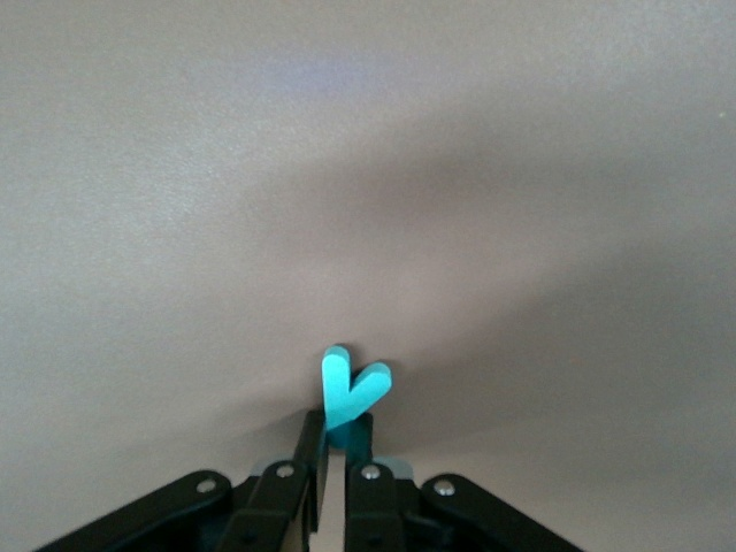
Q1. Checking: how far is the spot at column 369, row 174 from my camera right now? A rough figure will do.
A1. about 6 in

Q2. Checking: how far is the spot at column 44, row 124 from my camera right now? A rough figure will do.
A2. about 6 in

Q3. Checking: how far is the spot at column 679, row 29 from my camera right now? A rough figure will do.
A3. about 5 in

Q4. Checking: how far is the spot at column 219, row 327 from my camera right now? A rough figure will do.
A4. about 6 in

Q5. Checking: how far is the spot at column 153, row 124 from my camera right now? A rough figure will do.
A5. about 6 in

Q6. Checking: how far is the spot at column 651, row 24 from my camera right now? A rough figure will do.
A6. about 5 in

